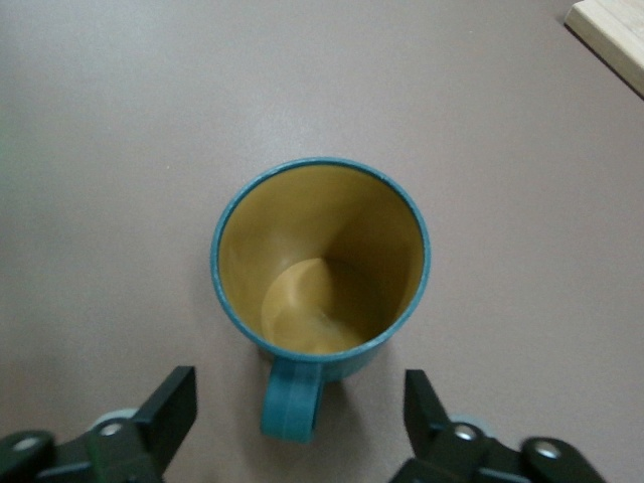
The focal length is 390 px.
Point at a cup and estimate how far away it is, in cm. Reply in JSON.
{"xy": [320, 247], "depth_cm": 23.5}
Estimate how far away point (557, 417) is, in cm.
20.9
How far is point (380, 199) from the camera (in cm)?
17.1
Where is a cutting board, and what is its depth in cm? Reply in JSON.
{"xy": [609, 25], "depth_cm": 32.5}
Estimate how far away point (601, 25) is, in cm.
32.5
